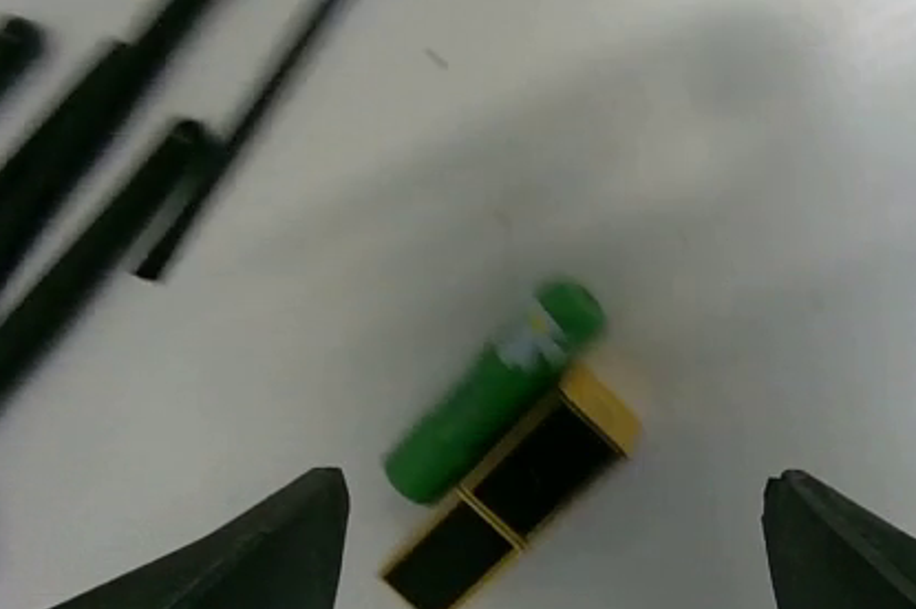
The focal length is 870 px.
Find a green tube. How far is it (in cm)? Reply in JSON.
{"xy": [522, 362], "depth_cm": 20.2}
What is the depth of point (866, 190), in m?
0.195
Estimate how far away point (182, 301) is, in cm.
23.7
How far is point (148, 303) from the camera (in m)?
0.239
